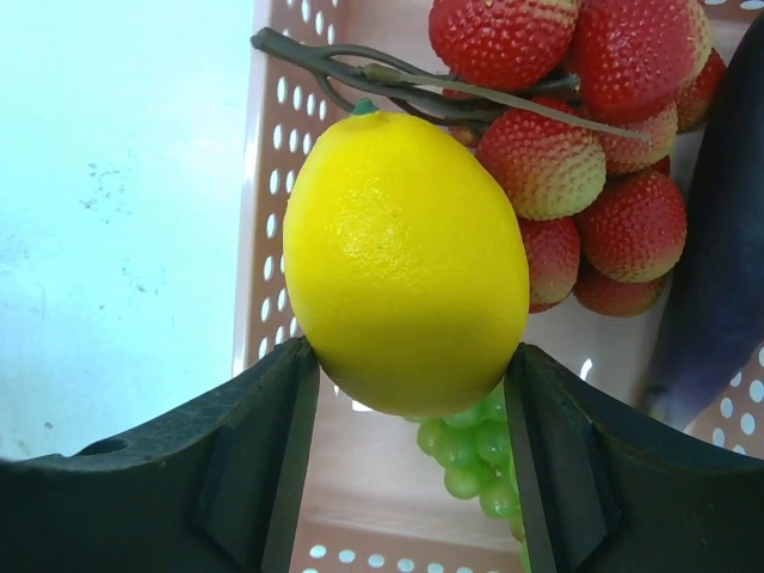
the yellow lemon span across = 0.065 m.
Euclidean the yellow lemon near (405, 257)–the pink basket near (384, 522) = 0.208 m.
